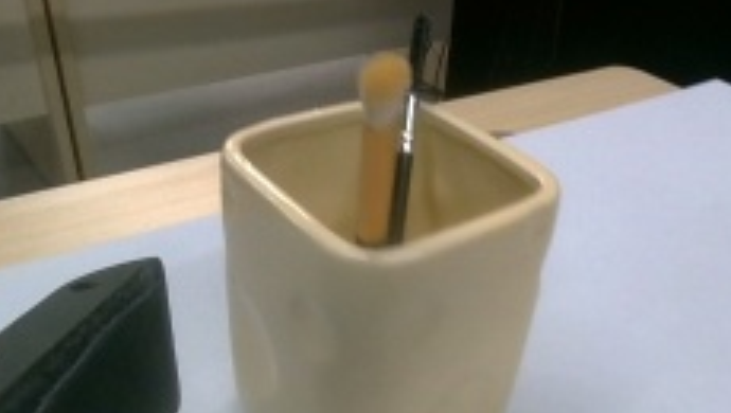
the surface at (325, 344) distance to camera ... 0.185 m
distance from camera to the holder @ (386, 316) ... 0.173 m
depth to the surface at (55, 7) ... 1.319 m
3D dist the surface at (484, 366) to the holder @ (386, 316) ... 0.058 m
